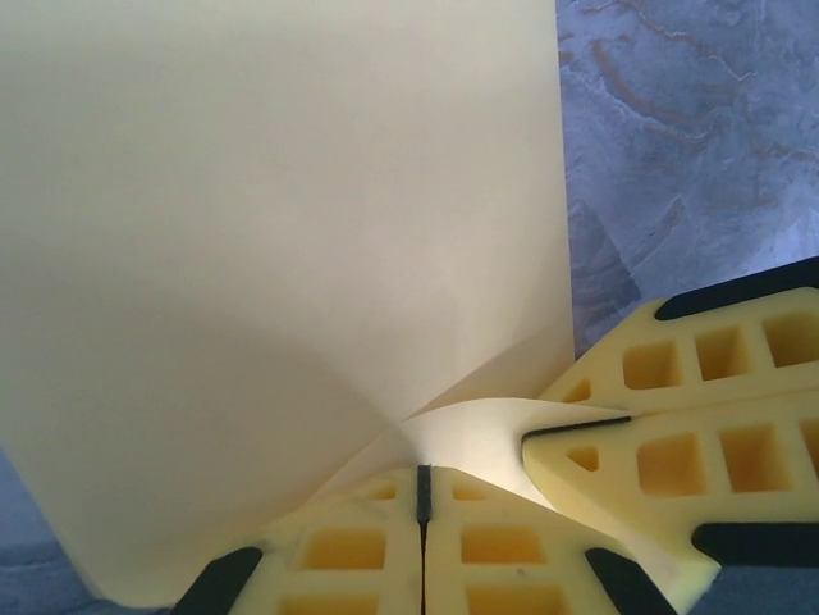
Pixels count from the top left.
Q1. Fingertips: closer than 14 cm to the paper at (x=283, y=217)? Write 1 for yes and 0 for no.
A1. 1

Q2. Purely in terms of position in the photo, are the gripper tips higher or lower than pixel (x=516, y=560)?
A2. higher

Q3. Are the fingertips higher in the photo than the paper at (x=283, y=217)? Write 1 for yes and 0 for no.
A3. 0

